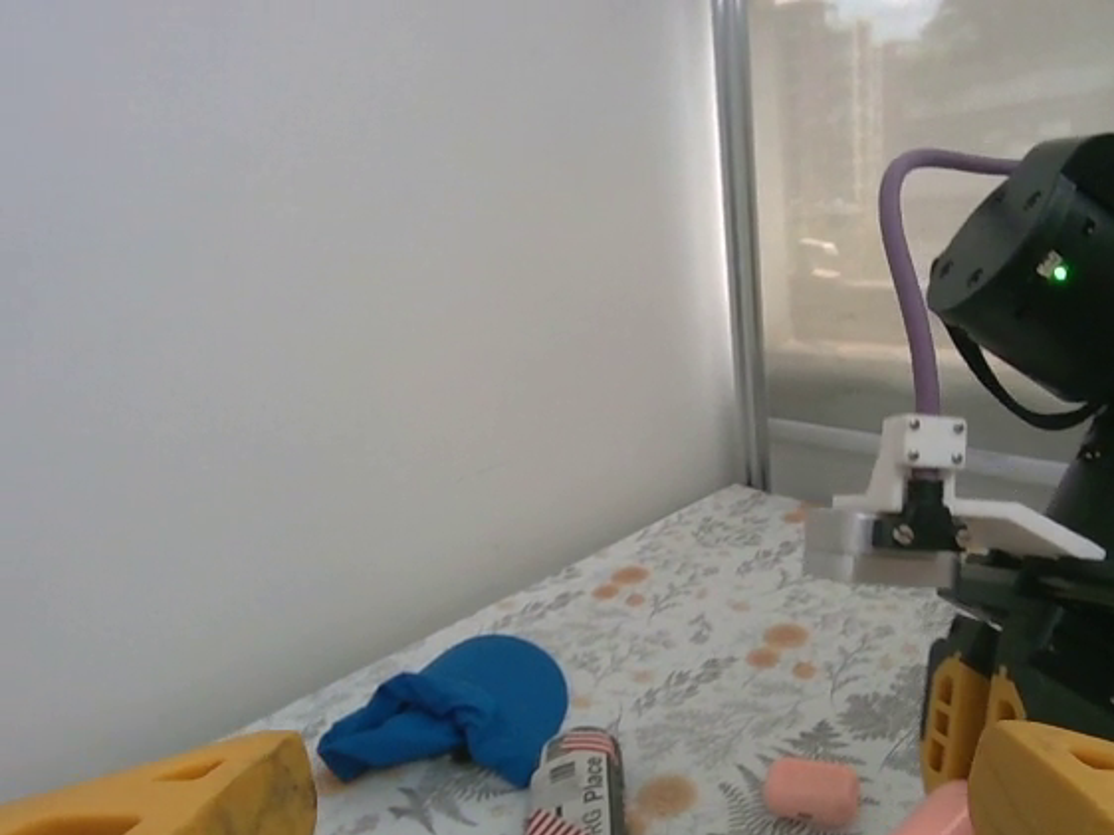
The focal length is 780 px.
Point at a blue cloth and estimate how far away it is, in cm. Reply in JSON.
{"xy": [486, 703], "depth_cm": 57.6}
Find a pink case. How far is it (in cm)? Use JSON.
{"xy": [813, 792], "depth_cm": 49.5}
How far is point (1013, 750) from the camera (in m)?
0.086
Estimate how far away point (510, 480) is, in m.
0.851
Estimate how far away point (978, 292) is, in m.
0.244
